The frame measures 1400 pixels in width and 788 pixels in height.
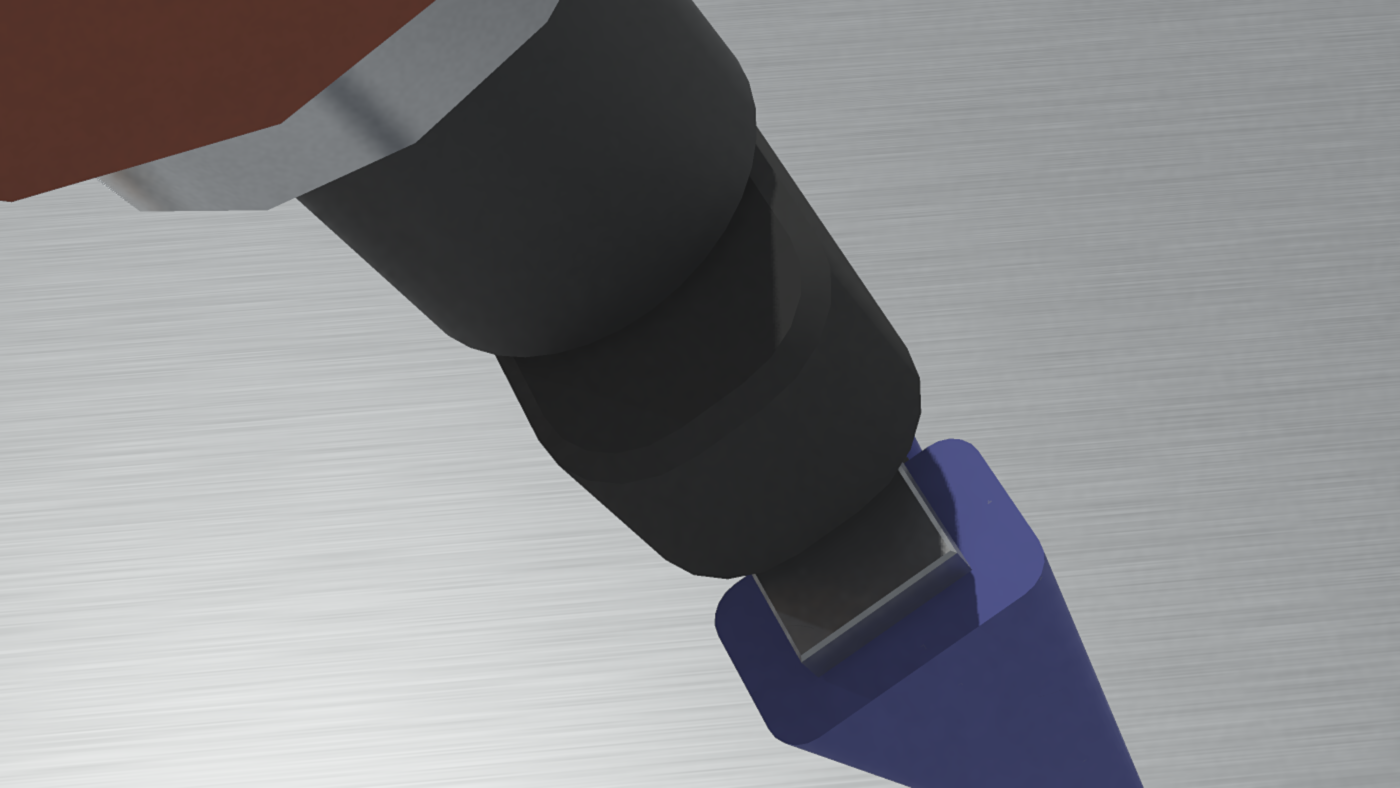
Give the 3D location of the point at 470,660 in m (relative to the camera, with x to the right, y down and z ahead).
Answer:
(-0.077, 0.089, 0.791)

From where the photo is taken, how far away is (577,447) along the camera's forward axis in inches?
10.65

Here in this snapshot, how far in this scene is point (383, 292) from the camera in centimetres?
97.3

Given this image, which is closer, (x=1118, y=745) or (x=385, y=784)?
(x=1118, y=745)

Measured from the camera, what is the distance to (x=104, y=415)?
0.907 meters

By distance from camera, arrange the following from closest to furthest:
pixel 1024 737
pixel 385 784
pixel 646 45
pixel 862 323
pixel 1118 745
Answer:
pixel 646 45, pixel 862 323, pixel 1024 737, pixel 1118 745, pixel 385 784

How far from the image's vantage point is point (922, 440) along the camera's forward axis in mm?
884

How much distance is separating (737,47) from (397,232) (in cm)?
90.0

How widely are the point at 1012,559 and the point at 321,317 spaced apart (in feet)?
2.313

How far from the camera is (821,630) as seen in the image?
0.927 feet

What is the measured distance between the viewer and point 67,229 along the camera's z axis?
1.018m

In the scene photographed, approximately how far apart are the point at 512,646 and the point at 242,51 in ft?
2.048

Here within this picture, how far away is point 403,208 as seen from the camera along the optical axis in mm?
250

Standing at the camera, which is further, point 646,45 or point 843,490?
point 843,490

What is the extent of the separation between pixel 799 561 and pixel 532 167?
67 millimetres

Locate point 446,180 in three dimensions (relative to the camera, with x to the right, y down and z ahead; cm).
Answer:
(-2.6, -2.2, 24.6)

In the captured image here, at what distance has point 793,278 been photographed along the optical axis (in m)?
0.268

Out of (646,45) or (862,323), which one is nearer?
(646,45)

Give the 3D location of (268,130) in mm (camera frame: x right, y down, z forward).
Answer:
(-40, -24, 218)

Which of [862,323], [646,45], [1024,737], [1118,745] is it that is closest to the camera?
[646,45]

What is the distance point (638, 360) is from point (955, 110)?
0.833 m

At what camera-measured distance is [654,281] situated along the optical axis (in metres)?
0.268

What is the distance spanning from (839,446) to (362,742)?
0.511 meters
